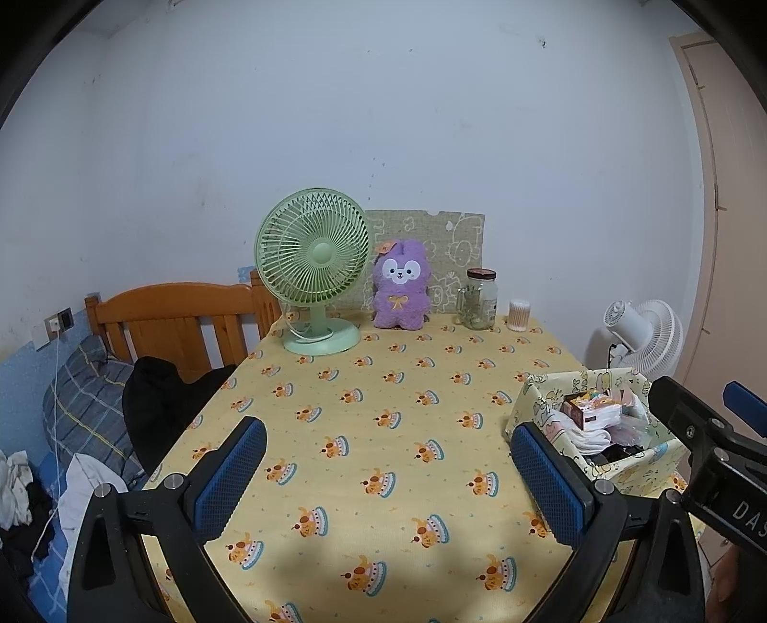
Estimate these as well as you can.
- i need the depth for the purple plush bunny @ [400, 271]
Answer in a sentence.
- The purple plush bunny @ [400, 271] sits about 69.2 centimetres away.
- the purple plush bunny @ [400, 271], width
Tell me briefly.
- About 12.4 centimetres.
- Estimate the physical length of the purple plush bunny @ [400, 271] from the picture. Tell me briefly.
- 22.2 centimetres.
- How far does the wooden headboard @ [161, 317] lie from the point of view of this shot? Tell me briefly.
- Approximately 79.0 centimetres.
